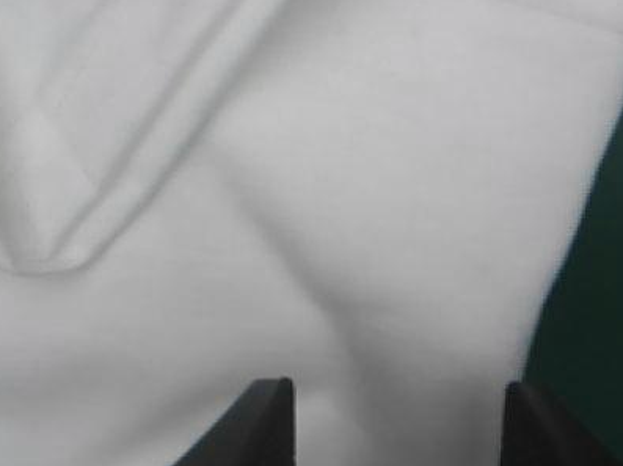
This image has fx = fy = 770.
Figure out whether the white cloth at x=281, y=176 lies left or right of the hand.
Left.
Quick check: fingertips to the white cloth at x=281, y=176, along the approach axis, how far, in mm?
58 mm.
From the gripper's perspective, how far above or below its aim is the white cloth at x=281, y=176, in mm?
26 mm up.
